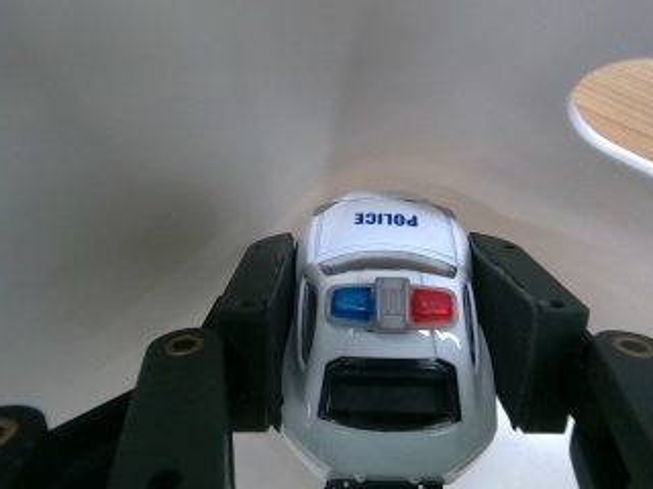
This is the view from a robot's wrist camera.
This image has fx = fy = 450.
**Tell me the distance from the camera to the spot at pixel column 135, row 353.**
0.178 m

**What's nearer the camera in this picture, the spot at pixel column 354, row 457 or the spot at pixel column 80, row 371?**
the spot at pixel column 354, row 457

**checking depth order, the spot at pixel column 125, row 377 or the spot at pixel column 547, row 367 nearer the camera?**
the spot at pixel column 547, row 367

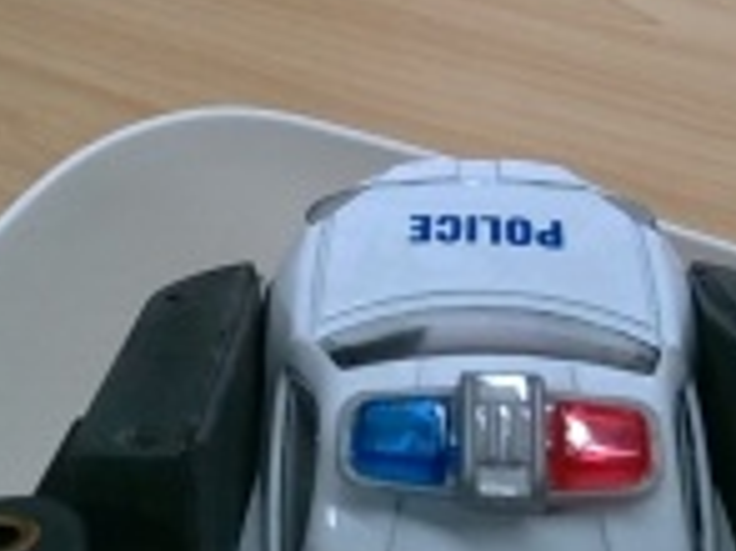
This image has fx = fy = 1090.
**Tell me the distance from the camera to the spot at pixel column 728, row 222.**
0.357 m

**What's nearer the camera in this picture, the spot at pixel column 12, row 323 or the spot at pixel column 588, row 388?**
the spot at pixel column 588, row 388

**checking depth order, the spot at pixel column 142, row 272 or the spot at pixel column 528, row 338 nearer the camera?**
the spot at pixel column 528, row 338

